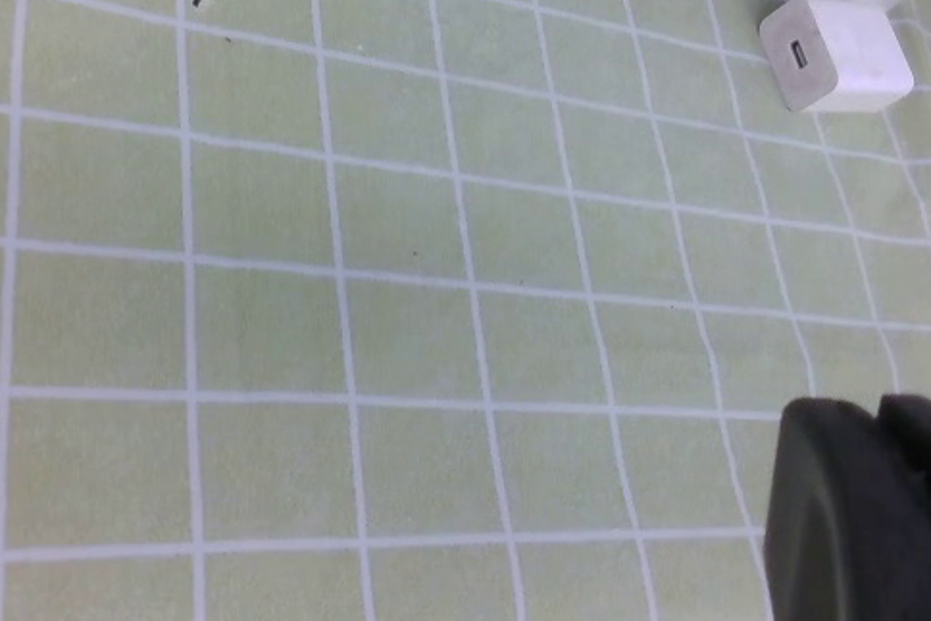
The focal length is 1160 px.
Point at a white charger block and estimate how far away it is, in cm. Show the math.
Position in the image: (835, 54)
Edges: (766, 54), (903, 54)
Span in the image = 903 - 766 = 137 px
Physical span ≈ 6.0 cm
Depth = focal length × physical span / span in the image = 1160 × 6.0 / 137 = 50.8 cm
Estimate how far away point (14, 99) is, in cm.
32.6
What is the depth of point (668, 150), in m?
0.454
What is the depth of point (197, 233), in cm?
33.6
